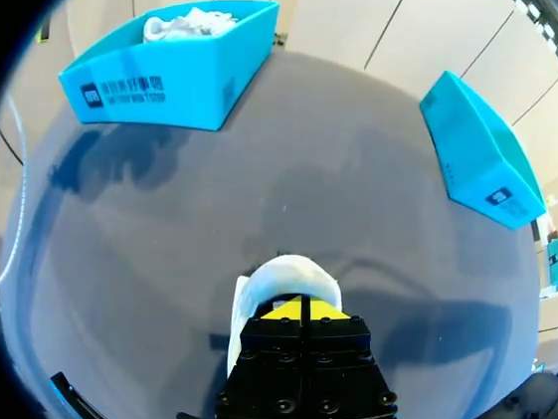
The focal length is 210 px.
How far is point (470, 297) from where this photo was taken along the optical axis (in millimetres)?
218

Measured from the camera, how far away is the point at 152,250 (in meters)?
0.20

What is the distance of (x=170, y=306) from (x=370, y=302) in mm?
222

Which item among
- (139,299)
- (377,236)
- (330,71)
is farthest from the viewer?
(330,71)

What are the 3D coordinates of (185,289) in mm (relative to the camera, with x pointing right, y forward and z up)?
(-100, 192, -80)

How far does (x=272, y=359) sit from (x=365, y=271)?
191 mm

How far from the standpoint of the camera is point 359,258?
228 mm

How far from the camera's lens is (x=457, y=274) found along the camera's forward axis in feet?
0.76

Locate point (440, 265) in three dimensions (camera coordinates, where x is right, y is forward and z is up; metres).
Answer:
(0.238, 0.236, -0.082)

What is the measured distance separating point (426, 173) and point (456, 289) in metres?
0.21

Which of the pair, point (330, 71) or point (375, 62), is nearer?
point (330, 71)

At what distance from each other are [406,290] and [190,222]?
0.28 metres

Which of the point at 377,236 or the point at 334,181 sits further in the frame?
the point at 334,181

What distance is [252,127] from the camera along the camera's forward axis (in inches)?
11.37

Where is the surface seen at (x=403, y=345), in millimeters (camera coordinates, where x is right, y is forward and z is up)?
(149, 185, -170)

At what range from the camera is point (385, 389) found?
4.1 cm

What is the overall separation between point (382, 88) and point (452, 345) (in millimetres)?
566

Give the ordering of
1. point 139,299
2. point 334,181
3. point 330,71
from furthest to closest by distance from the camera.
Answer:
1. point 330,71
2. point 334,181
3. point 139,299

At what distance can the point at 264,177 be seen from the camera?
0.840ft

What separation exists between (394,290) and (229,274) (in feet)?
0.64

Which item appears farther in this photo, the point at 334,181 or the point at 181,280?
the point at 334,181

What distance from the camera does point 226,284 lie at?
0.657 ft

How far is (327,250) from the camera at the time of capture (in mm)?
228
